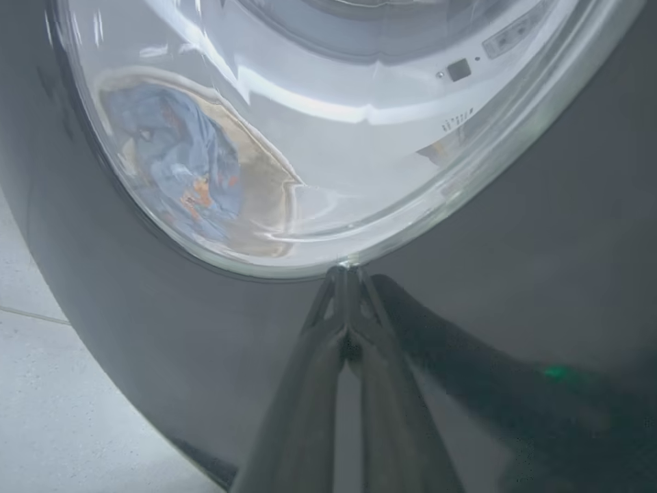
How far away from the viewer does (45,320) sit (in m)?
0.479

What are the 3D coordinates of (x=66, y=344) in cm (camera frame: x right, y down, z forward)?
(-36.6, 13.6, 49.3)

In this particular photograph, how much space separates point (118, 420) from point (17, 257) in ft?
0.900

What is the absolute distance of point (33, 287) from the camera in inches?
18.56

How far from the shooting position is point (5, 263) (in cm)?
45.1

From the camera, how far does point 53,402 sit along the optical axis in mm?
473

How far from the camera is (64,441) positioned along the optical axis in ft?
1.566

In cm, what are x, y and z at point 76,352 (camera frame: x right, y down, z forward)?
(-35.8, 15.1, 50.4)

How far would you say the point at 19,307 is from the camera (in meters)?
0.459

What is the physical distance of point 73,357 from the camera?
1.637ft

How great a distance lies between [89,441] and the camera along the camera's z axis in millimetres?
500

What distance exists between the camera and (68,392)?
48.9 centimetres

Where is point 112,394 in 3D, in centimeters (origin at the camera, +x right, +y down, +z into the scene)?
(-32.5, 22.4, 53.2)
